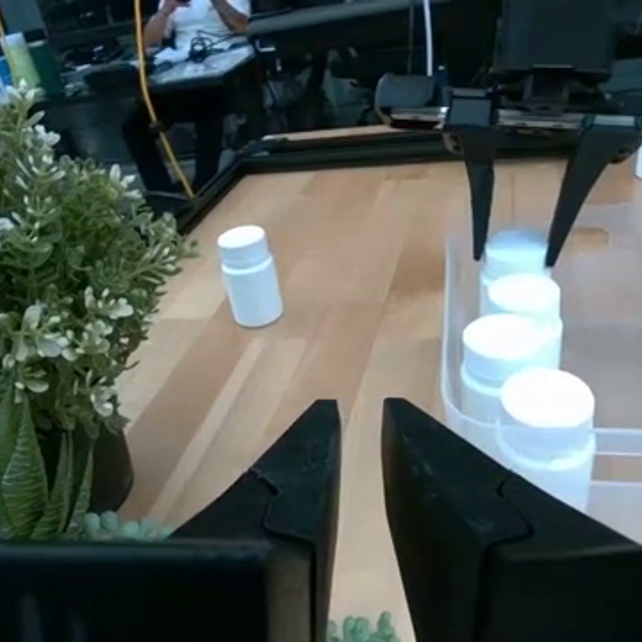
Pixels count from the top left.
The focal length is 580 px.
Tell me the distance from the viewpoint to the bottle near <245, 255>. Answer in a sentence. Looking through the camera, the bottle near <245, 255> is about 43.3 centimeters away.
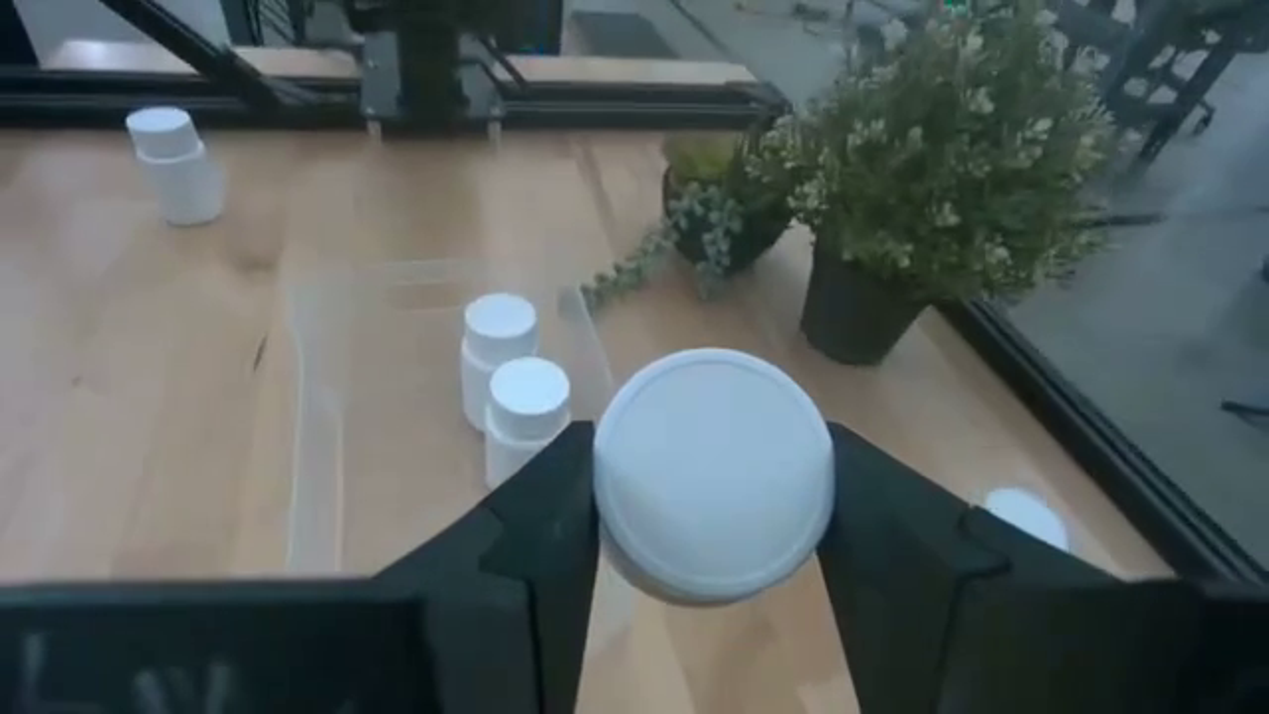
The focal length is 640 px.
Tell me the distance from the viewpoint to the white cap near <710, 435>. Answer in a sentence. Looking through the camera, the white cap near <710, 435> is about 8.7 centimeters away.
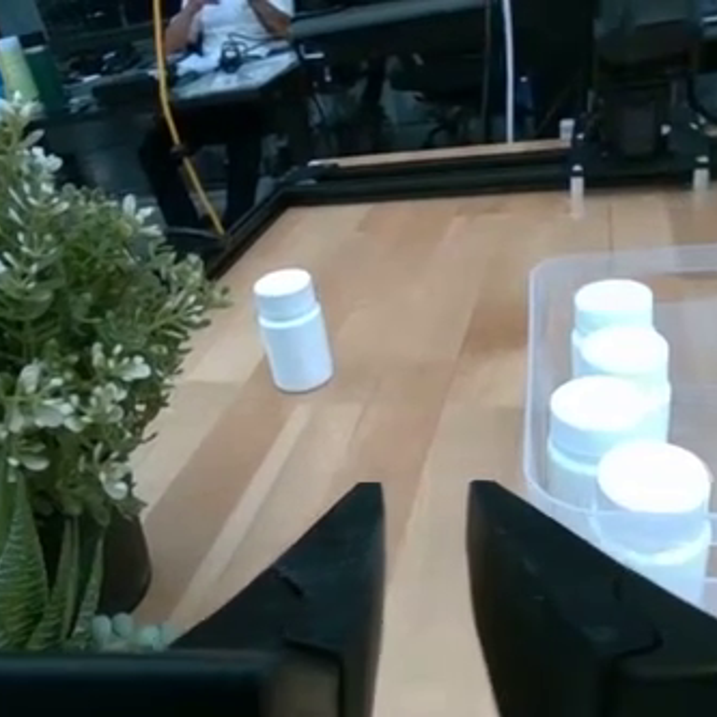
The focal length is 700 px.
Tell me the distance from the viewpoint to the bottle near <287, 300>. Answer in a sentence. Looking through the camera, the bottle near <287, 300> is about 43.2 centimeters away.
